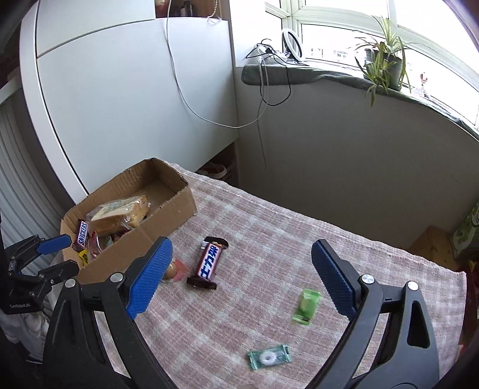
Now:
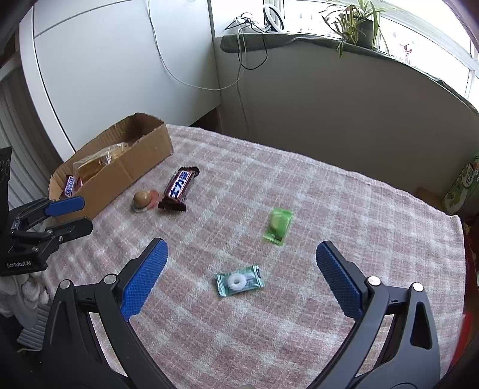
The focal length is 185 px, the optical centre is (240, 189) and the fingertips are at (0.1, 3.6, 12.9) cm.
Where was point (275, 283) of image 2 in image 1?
[300, 357]
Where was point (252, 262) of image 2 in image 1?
[282, 340]
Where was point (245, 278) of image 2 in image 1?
[275, 355]
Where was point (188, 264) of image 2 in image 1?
[221, 341]
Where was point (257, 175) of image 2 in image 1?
[287, 251]
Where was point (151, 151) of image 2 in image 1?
[173, 215]
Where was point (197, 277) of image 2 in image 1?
[230, 353]
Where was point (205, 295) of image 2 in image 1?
[239, 368]
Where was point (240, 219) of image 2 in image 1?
[271, 301]
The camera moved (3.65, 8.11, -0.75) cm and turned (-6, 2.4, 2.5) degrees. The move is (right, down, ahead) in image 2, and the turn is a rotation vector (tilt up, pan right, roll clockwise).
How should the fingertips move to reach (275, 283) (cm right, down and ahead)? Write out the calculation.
In image 1: (300, 357)
Lens distortion: too large to triangulate
Estimated depth ≈ 16.8 cm
Right of the camera ≈ 3.5 cm
Down from the camera ≈ 9.6 cm
From the fingertips = (right, down, depth) − fingertips = (3.5, 9.6, 16.8) − (0.1, 3.6, 12.9) = (3.4, 6.0, 3.9) cm
If I closed now, would that point be between the fingertips? no
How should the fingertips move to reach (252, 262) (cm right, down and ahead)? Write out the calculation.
In image 1: (282, 340)
Lens distortion: too large to triangulate
Estimated depth ≈ 18.6 cm
Right of the camera ≈ 1.3 cm
Down from the camera ≈ 7.8 cm
From the fingertips = (right, down, depth) − fingertips = (1.3, 7.8, 18.6) − (0.1, 3.6, 12.9) = (1.2, 4.2, 5.7) cm
If I closed now, would that point be between the fingertips? no
